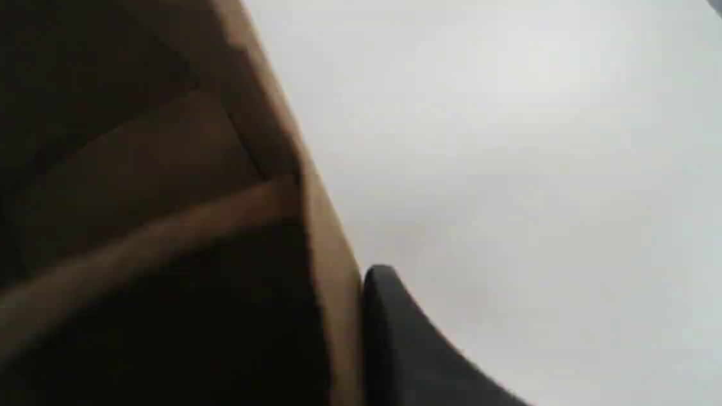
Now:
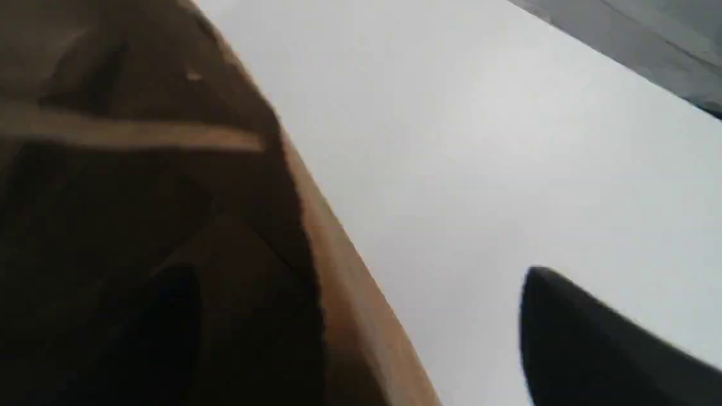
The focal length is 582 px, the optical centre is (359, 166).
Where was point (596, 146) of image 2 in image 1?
[702, 142]
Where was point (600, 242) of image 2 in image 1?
[671, 242]
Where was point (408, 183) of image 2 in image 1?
[489, 114]
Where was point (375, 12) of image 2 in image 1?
out of view
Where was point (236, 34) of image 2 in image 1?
out of view
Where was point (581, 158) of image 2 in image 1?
[682, 148]
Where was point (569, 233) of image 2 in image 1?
[642, 222]
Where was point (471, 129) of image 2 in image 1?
[576, 78]
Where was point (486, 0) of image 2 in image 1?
out of view
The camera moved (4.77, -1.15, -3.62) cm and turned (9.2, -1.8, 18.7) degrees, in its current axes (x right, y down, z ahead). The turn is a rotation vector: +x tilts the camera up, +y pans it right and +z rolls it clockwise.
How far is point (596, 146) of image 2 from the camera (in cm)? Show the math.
Match in image 1: (702, 142)
Lens distortion: small
Without the rotation = (702, 142) rotated by (-9.2, 1.8, -18.7) degrees = (712, 121)
Disparity in x = 712 - 596 = 116 px
Pixels from centre = 712 - 359 = 353 px
Depth = (focal length × move right - pixels from centre × move ahead) / disparity = (582 × 4.77 - 353 × (-3.62)) / 116 = (2776.14 - (-1277.86)) / 116 = 4054 / 116 = 34.9 cm
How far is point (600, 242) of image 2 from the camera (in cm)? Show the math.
Match in image 1: (671, 242)
Lens distortion: small
Without the rotation = (671, 242) rotated by (-9.2, 1.8, -18.7) degrees = (725, 227)
Disparity in x = 725 - 600 = 125 px
Pixels from centre = 725 - 359 = 366 px
Depth = (focal length × move right - pixels from centre × move ahead) / disparity = (582 × 4.77 - 366 × (-3.62)) / 125 = (2776.14 - (-1324.92)) / 125 = 4101.06 / 125 = 32.8 cm
